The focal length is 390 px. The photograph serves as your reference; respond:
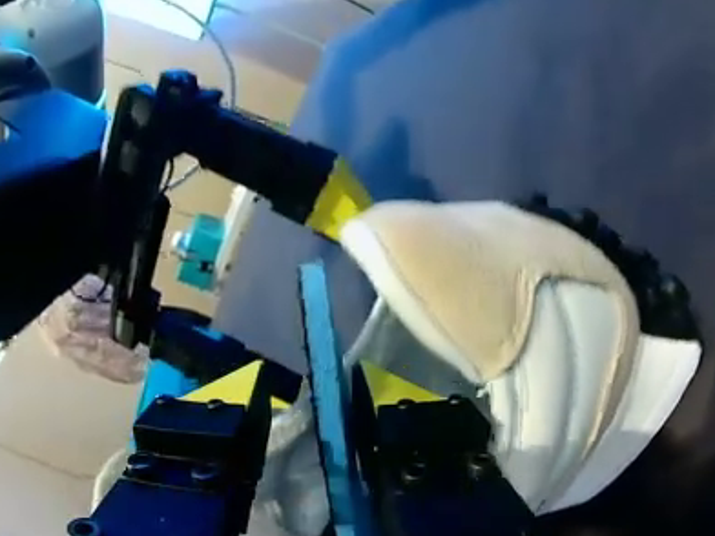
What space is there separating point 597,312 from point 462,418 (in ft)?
0.130

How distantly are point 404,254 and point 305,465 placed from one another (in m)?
0.119

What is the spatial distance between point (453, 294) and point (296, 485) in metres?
0.127

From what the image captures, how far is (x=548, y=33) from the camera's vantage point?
199mm

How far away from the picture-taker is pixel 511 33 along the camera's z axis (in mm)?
233

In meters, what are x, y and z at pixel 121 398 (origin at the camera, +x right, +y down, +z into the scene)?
(-1.406, 0.857, 1.959)

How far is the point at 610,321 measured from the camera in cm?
7.8

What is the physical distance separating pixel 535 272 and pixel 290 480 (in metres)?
0.133

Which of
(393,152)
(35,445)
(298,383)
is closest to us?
(298,383)

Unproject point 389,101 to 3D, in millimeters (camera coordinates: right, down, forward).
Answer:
(39, -186, 405)

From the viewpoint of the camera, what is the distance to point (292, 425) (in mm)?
142

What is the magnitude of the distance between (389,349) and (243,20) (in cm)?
207.5

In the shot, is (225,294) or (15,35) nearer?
(15,35)

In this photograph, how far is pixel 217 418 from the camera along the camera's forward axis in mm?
82

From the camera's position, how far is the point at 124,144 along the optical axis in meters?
0.110

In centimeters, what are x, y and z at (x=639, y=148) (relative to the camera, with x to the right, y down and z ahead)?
(13.1, -4.8, 13.6)

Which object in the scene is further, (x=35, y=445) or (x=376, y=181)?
(x=35, y=445)

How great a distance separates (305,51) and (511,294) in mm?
2123

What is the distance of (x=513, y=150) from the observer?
0.215m

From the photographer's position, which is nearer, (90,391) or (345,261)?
(345,261)

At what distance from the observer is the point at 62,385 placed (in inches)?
69.30

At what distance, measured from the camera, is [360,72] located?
53.3 centimetres

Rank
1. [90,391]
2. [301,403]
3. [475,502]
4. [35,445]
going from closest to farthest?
[475,502] → [301,403] → [35,445] → [90,391]
